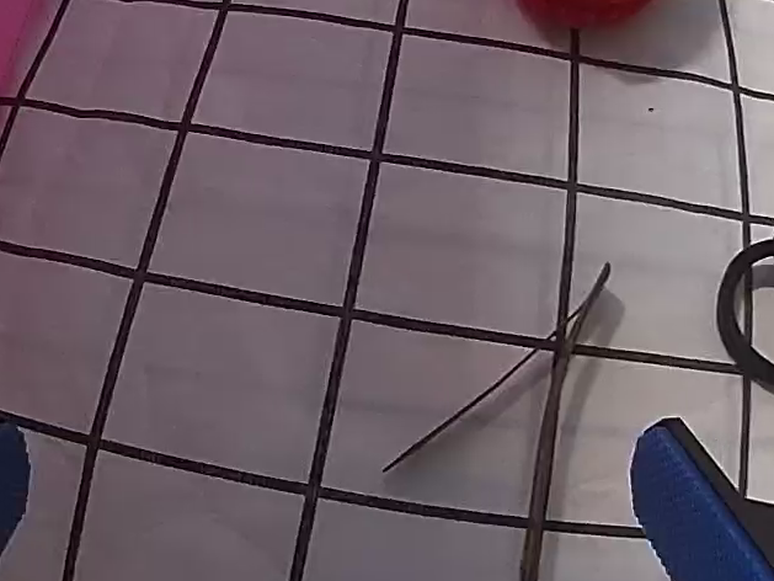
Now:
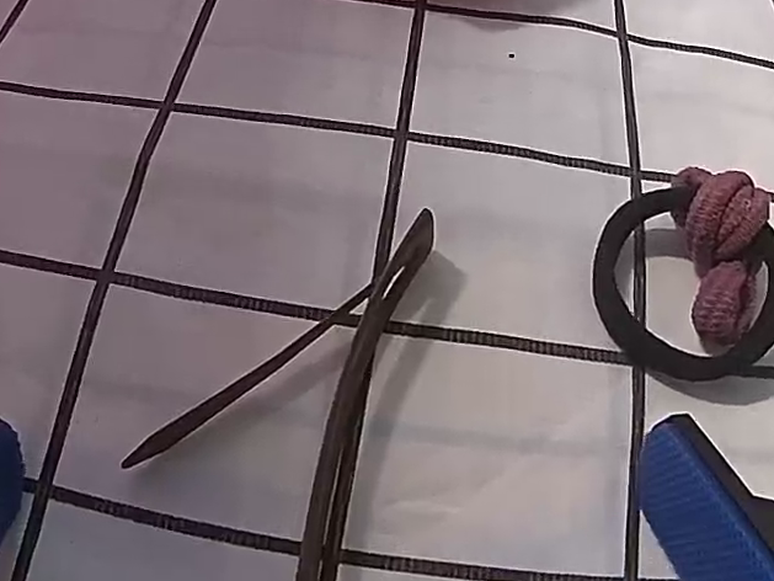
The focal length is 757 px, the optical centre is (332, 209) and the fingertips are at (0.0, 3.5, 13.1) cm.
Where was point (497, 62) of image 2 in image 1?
[640, 115]
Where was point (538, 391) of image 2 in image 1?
[677, 396]
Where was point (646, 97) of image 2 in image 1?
[754, 148]
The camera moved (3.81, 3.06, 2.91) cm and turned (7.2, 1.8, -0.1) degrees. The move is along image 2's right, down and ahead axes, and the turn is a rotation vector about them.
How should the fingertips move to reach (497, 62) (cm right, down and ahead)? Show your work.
Match in image 1: (640, 115)
Lens distortion: large, but it has little effect on this depth
Corrected for the turn = (640, 115) rotated by (-7.2, -1.8, 0.1) degrees = (610, 212)
Shift in y = 212 - 62 = 150 px
Pixels from centre = 212 - 209 = 3 px
Depth = (focal length * move down - pixels from centre * move ahead) / shift = (757 * 3.06 - 3 * 2.91) / 150 = (2316.42 - 8.73) / 150 = 2307.69 / 150 = 15.4 cm
Right of the camera ≈ 3.5 cm
Down from the camera ≈ -3.1 cm
From the fingertips = (right, down, depth) - fingertips = (3.5, -3.1, 15.4) - (0.0, 3.5, 13.1) = (3.5, -6.6, 2.3) cm
Between the fingers? no
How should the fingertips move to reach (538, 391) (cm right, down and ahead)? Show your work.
Match in image 1: (677, 396)
Lens distortion: too large to triangulate
Depth ≈ 11.8 cm
Right of the camera ≈ 3.4 cm
Down from the camera ≈ 3.0 cm
From the fingertips = (right, down, depth) - fingertips = (3.4, 3.0, 11.8) - (0.0, 3.5, 13.1) = (3.4, -0.5, -1.3) cm
Between the fingers? maybe
